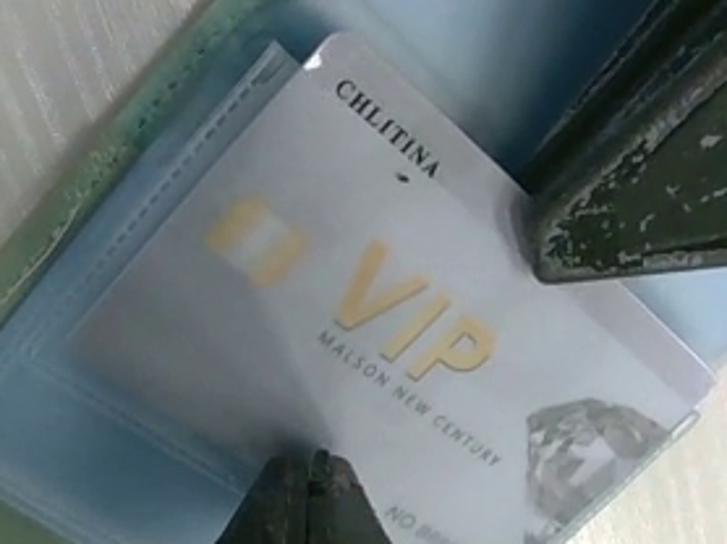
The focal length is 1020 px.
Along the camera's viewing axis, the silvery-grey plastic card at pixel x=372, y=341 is 0.14m out.
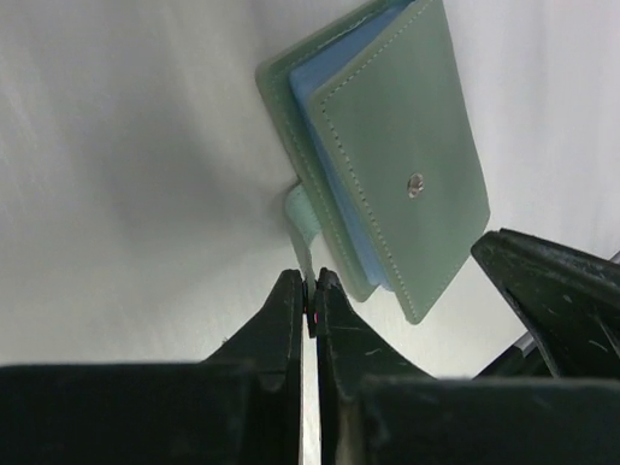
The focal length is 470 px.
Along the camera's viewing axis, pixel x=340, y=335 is 0.09m out.
